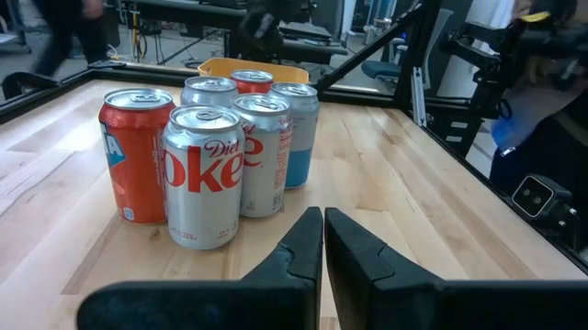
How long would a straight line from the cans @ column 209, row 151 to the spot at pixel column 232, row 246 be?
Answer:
roughly 109 mm
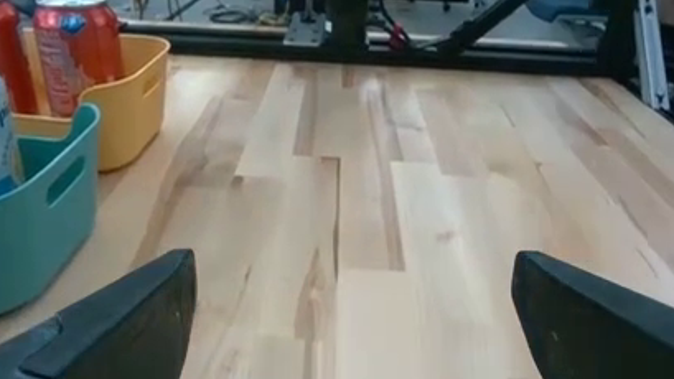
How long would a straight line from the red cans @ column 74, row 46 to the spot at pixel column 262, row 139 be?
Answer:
roughly 177 mm
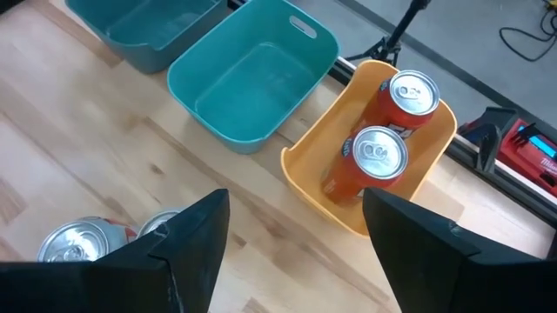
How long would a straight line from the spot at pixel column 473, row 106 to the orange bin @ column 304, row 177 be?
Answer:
roughly 1460 mm
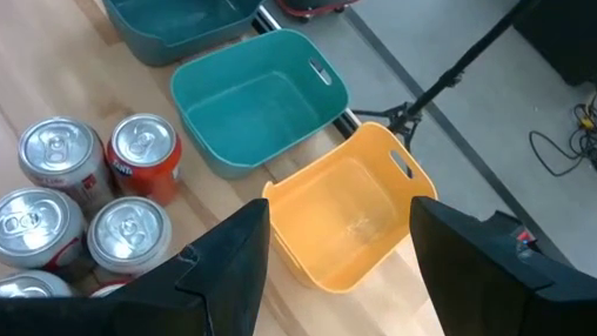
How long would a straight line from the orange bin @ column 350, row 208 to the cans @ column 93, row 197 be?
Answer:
roughly 306 mm
